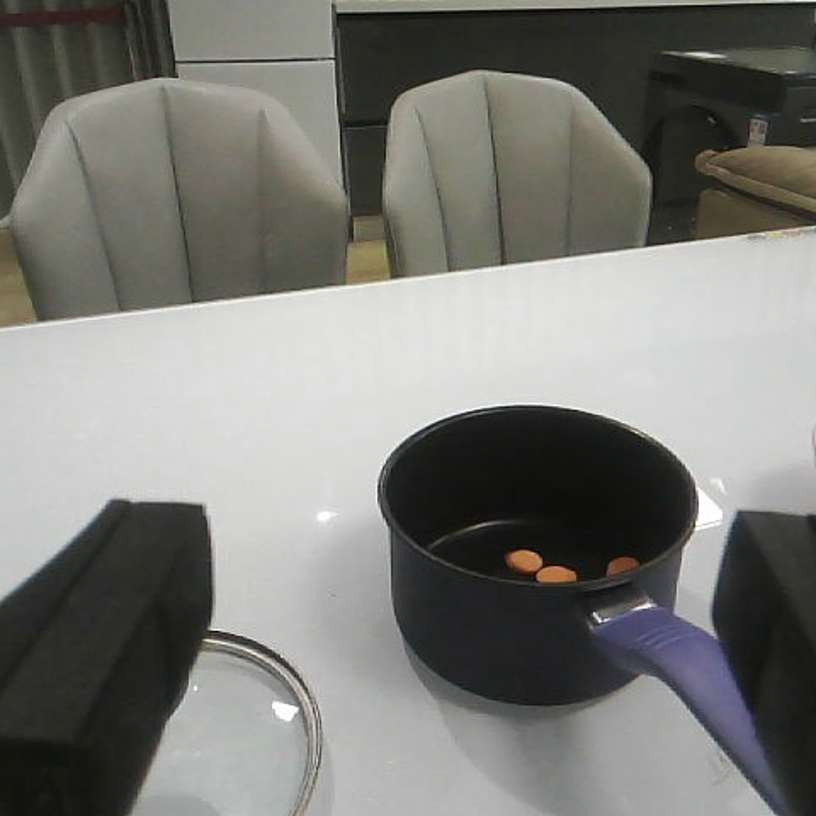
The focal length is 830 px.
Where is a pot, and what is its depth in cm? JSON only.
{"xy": [568, 485], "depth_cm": 52.7}
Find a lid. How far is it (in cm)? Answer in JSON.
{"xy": [240, 748], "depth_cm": 40.4}
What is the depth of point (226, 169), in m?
1.340
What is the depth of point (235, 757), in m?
0.399
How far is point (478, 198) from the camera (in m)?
1.465
